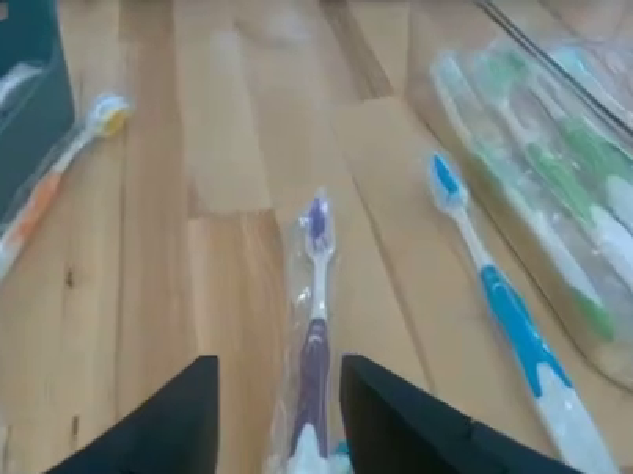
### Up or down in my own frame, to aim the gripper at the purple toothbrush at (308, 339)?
down

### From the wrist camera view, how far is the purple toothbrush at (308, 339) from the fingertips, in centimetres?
10 centimetres

